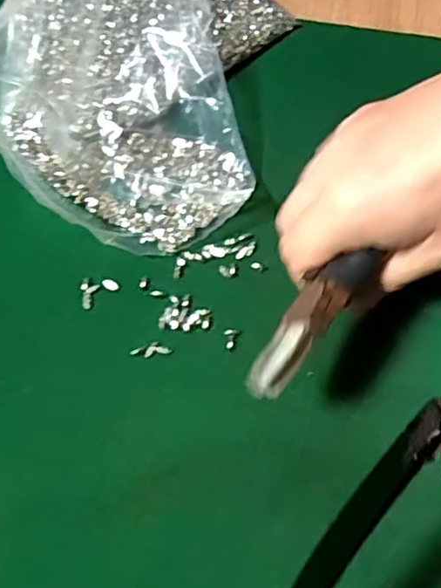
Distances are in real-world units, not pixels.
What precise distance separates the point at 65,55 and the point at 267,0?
0.105 m

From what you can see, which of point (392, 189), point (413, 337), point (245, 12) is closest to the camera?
point (392, 189)

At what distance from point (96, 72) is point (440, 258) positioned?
7.19 inches

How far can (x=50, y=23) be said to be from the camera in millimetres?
300

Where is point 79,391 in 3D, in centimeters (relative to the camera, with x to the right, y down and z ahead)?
(-5.9, 3.9, 28.1)

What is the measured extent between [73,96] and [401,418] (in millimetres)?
207

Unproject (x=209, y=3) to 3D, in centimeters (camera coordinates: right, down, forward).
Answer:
(-0.5, -14.3, 29.9)

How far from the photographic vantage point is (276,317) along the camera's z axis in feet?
0.929

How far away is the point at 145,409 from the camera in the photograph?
0.276 m

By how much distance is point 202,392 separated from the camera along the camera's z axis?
277 mm

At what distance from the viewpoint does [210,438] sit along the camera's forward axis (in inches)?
10.71

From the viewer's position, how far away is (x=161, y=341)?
284mm

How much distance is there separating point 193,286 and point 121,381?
50mm

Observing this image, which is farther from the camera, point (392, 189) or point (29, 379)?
point (29, 379)

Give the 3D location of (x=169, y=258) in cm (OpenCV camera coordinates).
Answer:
(-2.3, -1.7, 29.2)

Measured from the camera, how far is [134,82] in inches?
11.69

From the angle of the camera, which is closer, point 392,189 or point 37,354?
point 392,189

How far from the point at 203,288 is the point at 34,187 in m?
0.084

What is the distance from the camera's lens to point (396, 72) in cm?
30.9

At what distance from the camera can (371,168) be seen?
21.2 cm

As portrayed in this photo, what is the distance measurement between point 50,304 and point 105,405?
5.2 centimetres

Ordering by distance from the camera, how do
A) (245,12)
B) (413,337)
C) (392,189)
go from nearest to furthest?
(392,189)
(413,337)
(245,12)

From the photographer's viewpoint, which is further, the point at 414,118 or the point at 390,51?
the point at 390,51
